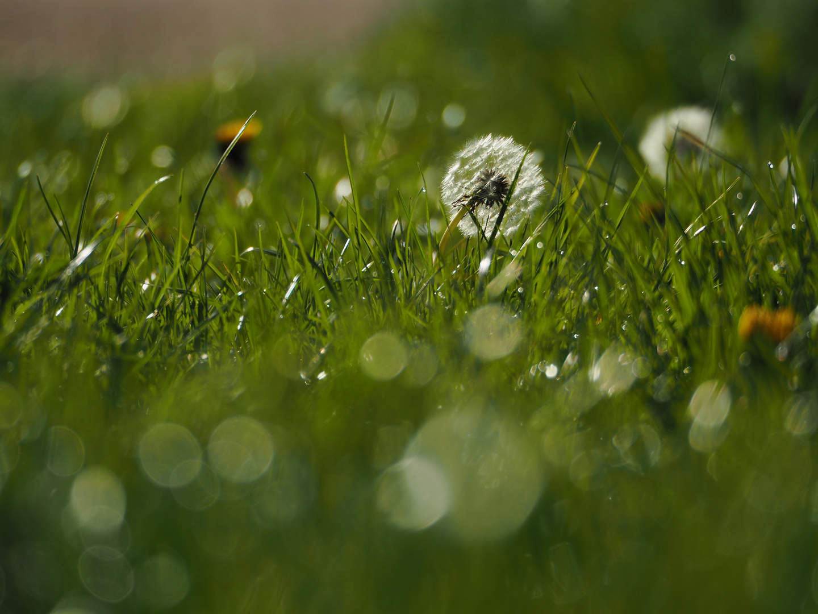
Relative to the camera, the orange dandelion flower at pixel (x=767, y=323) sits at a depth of 54.7 cm.
